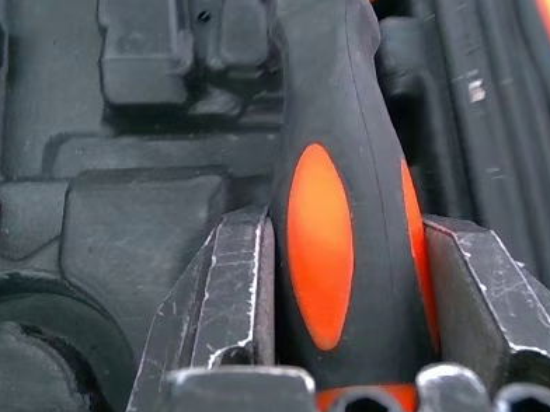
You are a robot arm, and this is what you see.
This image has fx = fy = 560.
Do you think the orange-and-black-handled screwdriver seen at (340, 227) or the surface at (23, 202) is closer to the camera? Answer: orange-and-black-handled screwdriver seen at (340, 227)
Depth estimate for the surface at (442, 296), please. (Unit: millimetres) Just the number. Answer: 78
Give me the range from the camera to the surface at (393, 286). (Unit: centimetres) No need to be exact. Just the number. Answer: 8
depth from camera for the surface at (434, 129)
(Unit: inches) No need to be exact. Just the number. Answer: 5
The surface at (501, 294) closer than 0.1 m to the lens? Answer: Yes.
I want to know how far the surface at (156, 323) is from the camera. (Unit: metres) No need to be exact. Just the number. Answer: 0.07
